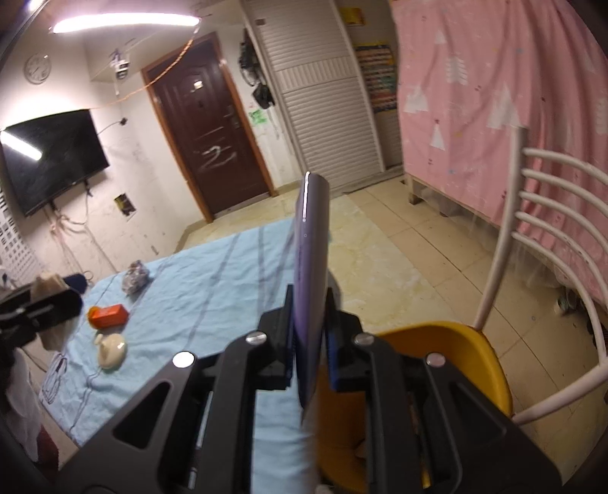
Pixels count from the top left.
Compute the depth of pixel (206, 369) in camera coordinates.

7 centimetres or so.

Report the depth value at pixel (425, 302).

That's 98 centimetres.

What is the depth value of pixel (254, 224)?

Roughly 220 centimetres.

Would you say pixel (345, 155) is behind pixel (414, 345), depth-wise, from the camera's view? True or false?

true

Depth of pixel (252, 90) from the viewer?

Around 201 centimetres.

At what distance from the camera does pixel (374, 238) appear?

It's 149 centimetres away.

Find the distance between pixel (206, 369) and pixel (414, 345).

Somewhere around 30 centimetres.

